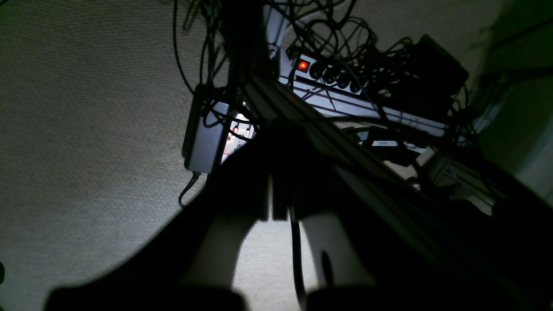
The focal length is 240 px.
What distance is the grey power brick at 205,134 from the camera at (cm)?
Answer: The camera is 59.4 centimeters from the grey power brick at 205,134.
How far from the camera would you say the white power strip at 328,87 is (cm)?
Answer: 63.1 centimeters from the camera.
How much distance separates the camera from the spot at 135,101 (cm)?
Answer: 55.7 centimeters or so.
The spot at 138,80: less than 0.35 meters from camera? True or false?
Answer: false
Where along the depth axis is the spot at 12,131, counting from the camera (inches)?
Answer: Around 20.3 inches.
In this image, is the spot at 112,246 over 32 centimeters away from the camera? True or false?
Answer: true
